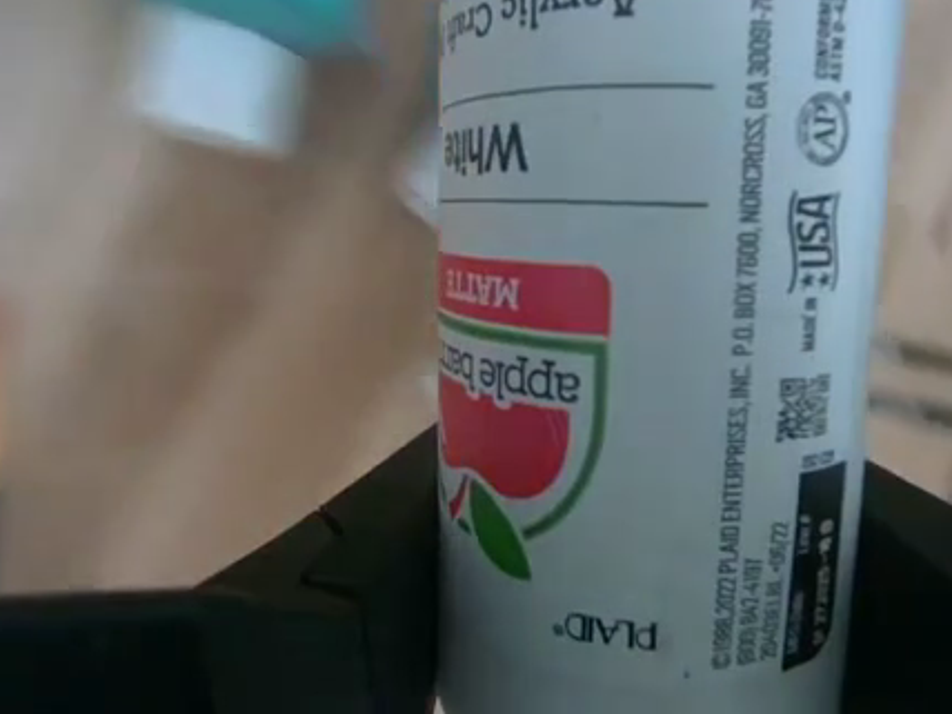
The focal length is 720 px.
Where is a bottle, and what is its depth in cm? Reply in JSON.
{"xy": [668, 45], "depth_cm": 5.8}
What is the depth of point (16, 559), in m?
0.160
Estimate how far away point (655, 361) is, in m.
0.061
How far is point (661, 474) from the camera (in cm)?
6.3
